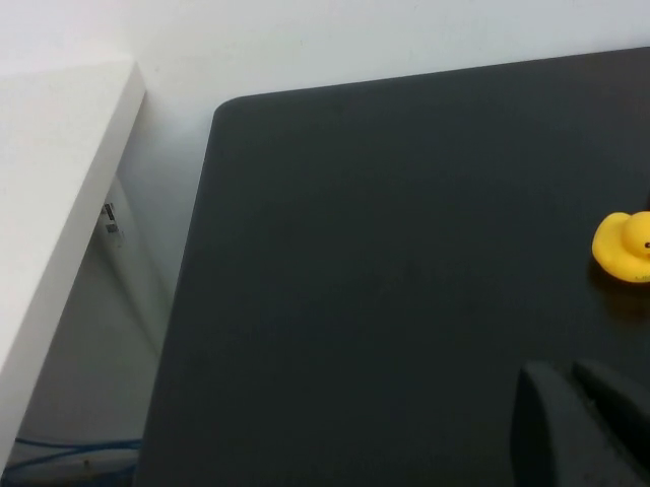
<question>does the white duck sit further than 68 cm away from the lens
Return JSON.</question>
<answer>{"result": null}</answer>
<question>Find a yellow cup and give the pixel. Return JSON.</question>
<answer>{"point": null}</answer>
<question>Depth estimate for the spot at pixel (455,133), please. (in cm) Return JSON.</question>
<answer>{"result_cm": 54.1}</answer>
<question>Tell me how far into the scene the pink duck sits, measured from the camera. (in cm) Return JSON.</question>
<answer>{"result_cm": null}</answer>
<question>How far does the camera sit from the rubber duck? (in cm) Return JSON.</question>
<answer>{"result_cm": 37.2}</answer>
